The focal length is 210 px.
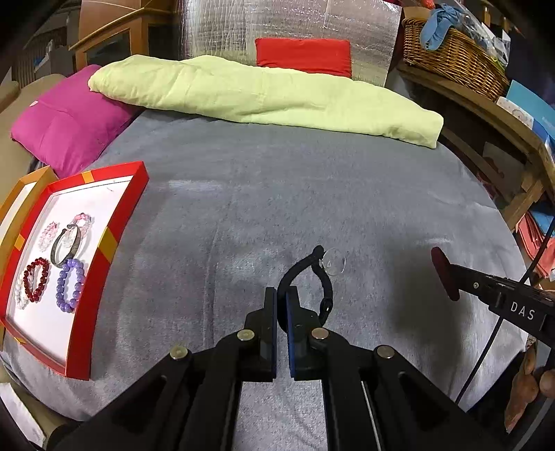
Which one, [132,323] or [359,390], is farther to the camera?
[132,323]

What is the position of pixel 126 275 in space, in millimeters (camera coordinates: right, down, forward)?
(-147, 36, 168)

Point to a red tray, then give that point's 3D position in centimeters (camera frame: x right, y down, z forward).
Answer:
(104, 243), at (-17.0, 0.5, 16.0)

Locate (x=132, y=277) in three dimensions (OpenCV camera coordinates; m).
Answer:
(-0.139, 0.038, 0.168)

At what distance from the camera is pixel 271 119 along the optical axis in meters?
0.393

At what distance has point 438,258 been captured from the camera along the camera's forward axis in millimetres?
135

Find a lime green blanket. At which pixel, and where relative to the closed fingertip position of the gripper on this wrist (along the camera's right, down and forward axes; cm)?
(264, 94), offset (-2.6, -32.4, 22.7)

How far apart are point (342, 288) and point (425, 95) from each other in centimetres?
117.7

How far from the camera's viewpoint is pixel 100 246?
0.501ft

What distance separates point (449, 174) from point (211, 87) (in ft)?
1.831

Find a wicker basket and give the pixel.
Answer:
(451, 59)

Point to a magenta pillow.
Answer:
(69, 121)

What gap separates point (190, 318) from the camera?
15.3 centimetres

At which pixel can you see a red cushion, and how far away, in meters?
(305, 56), 0.640 meters

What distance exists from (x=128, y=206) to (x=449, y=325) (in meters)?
0.381

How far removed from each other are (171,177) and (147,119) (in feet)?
0.915

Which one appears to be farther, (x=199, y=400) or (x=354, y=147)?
(x=354, y=147)

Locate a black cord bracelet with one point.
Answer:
(305, 269)

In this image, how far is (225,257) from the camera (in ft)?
0.631

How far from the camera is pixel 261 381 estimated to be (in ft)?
0.222

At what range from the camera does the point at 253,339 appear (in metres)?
0.079

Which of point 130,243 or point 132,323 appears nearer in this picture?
point 132,323

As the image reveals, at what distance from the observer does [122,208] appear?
193mm
